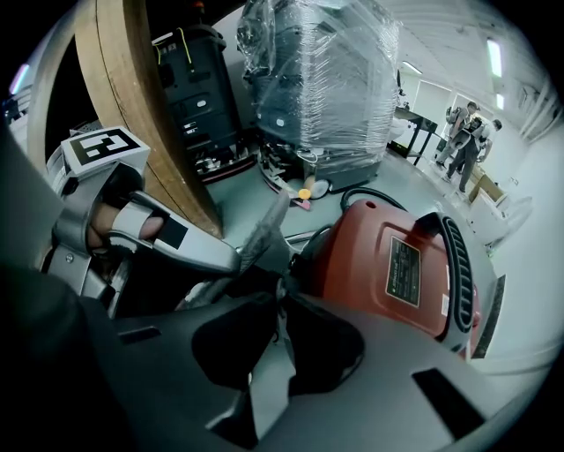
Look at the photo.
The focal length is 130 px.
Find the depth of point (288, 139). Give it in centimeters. 53.8 cm
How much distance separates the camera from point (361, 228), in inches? 4.8 in
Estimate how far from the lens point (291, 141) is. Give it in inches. 21.2 in
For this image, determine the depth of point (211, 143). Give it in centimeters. 75.1 cm
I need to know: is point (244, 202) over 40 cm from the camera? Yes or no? yes
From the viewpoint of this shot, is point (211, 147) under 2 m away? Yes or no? yes
